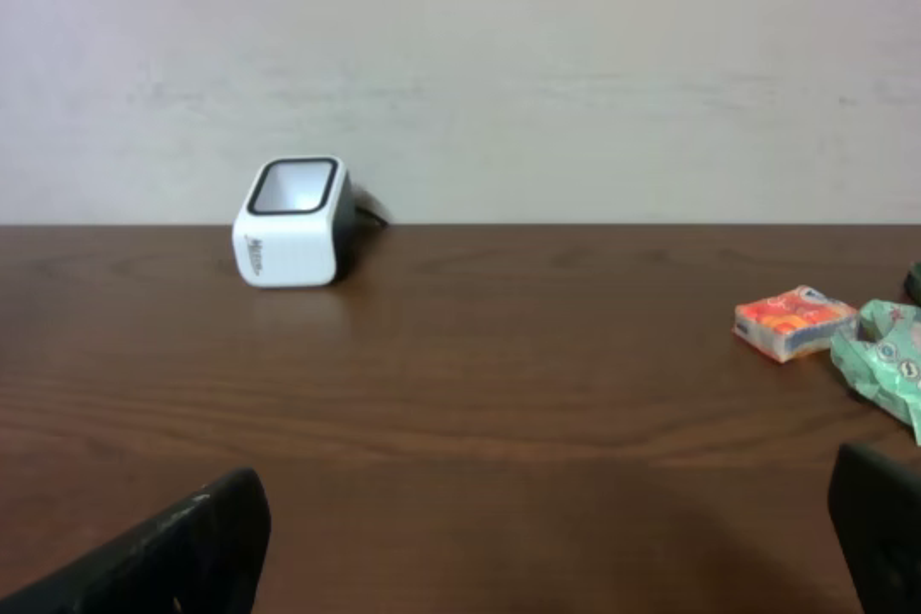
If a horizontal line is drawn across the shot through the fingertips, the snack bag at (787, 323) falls above it.
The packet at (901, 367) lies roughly 33.4cm from the fingertips.
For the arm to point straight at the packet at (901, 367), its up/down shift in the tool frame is 10.5cm down.
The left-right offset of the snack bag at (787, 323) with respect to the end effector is 17.7cm to the right.
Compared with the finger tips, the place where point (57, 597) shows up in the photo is lower.
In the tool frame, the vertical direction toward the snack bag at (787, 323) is down.
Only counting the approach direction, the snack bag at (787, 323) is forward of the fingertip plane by 28.0cm.
